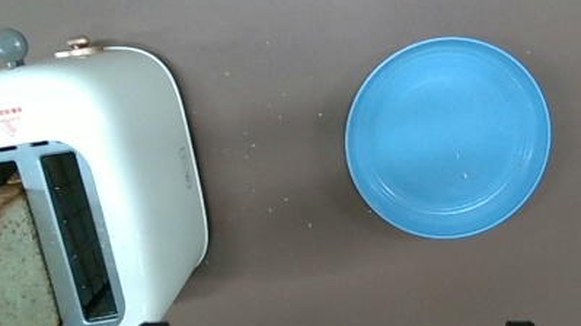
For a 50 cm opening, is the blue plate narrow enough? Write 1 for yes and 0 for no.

1

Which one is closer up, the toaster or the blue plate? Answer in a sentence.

The toaster is closest.

